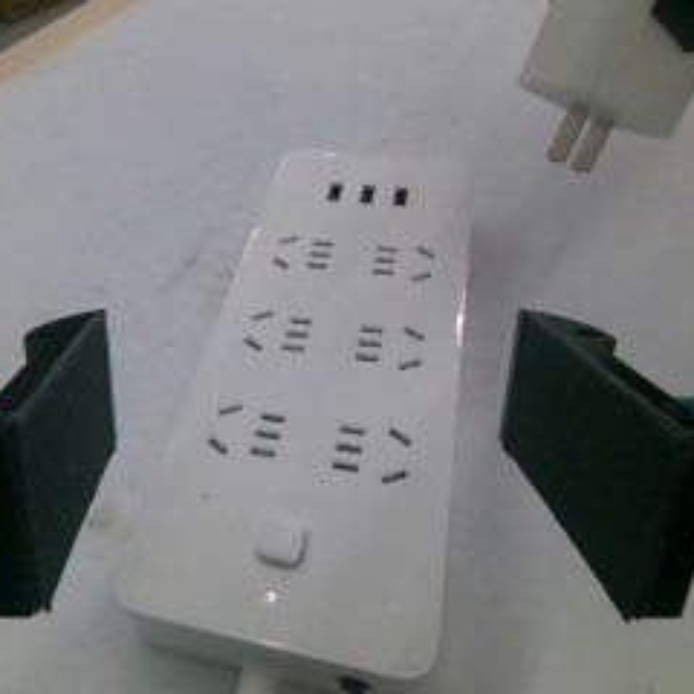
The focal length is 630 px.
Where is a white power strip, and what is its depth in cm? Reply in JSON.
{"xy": [281, 582], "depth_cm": 16.5}
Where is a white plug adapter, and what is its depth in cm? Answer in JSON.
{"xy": [614, 67], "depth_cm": 15.9}
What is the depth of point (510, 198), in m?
0.30
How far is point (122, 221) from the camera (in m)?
0.33
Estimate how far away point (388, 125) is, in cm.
35.6
